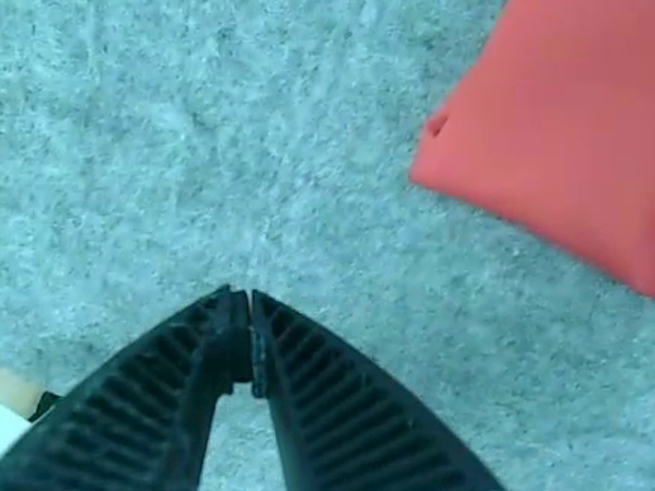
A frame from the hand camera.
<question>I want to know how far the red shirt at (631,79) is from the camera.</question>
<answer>~20.0 cm.</answer>
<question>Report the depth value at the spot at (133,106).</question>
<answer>~21.4 cm.</answer>
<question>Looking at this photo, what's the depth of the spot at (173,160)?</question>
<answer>~22.3 cm.</answer>
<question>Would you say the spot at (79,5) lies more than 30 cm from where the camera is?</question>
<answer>No.</answer>
